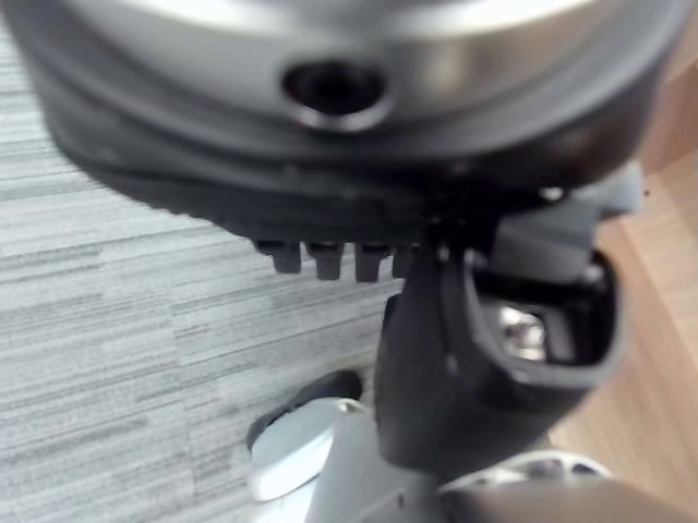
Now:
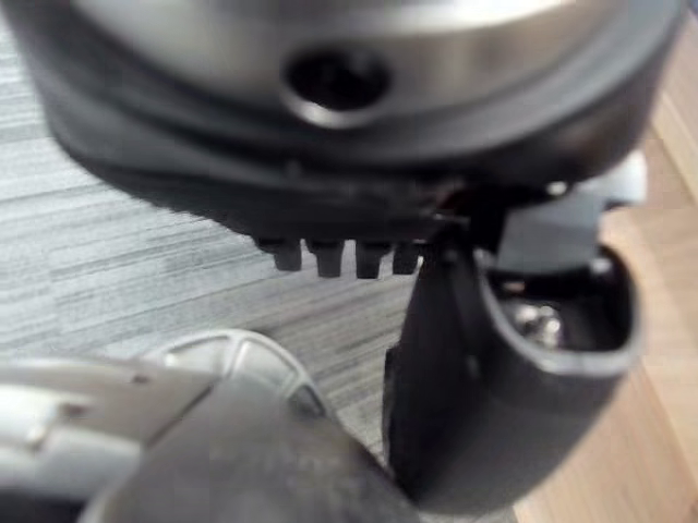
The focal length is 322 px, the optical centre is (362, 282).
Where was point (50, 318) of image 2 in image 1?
[170, 350]
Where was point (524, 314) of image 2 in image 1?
moved
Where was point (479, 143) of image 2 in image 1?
moved
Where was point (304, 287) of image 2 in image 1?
hidden
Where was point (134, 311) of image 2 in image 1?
[243, 345]
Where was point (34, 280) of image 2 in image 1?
[156, 314]
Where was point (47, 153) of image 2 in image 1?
hidden
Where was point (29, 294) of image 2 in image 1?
[152, 327]
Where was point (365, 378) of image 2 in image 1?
hidden
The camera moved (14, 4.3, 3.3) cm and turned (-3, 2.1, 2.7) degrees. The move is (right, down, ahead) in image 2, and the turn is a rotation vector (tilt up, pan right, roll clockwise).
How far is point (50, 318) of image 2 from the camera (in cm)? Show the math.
Match in image 1: (170, 350)
Lens distortion: small
Without the rotation = (170, 350) rotated by (3, -2.1, -2.7) degrees = (159, 343)
Parallax in x = 159 − 50 = 109 px
Pixels from centre = 159 − 362 = -203 px
Depth = (focal length × move right − pixels from centre × move ahead) ÷ parallax = (322 × 14 − (-203) × 3.3) ÷ 109 = (4508 − (-669.9)) ÷ 109 = 5177.9 ÷ 109 = 47.5 cm
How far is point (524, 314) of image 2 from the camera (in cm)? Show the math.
Match in image 1: it moved, so can't triangulate
Estimated depth ≈ 5.4 cm
